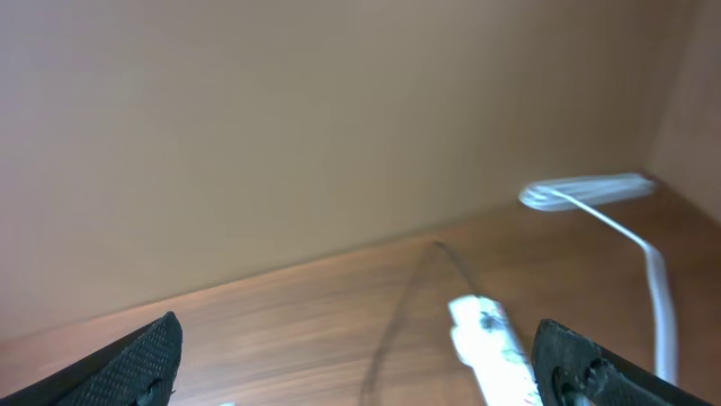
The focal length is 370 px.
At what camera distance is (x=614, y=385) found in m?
0.065

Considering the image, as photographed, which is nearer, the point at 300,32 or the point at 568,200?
the point at 300,32

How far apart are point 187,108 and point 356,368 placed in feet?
1.510

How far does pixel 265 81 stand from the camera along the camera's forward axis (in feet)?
1.686

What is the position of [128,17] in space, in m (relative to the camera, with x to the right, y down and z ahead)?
(-0.279, -0.226, 0.442)

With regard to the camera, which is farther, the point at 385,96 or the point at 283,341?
the point at 283,341

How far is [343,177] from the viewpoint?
0.637m

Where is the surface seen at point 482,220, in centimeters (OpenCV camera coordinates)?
(24.3, 3.6, 70.7)

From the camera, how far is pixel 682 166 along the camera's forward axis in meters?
0.590

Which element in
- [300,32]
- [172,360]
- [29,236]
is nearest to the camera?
[172,360]

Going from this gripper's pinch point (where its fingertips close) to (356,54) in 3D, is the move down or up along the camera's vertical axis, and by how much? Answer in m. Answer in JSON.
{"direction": "up", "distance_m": 0.239}

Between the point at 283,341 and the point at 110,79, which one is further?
the point at 283,341

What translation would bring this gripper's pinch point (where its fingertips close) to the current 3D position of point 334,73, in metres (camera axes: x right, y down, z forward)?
(-0.033, -0.217, 0.423)

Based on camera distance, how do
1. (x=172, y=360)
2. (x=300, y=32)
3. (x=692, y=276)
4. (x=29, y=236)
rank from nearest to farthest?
(x=172, y=360) → (x=300, y=32) → (x=692, y=276) → (x=29, y=236)

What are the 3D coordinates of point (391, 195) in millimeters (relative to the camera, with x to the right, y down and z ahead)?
(63, -12, 675)

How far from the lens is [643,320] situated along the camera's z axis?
0.497 meters

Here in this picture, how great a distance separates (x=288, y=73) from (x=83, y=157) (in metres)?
0.344

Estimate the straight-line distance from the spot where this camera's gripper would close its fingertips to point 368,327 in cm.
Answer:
53.7

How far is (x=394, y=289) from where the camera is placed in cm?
64.7

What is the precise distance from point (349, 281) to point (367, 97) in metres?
0.336

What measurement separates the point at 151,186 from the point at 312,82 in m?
0.323

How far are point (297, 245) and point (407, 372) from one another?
31.9cm

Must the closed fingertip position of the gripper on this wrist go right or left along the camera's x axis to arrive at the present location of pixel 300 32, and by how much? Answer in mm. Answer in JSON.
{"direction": "left", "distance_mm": 74}

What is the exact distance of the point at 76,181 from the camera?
57.8 centimetres

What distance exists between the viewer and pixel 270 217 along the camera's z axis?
676 millimetres

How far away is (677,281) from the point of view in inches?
20.53

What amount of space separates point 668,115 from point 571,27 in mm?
247
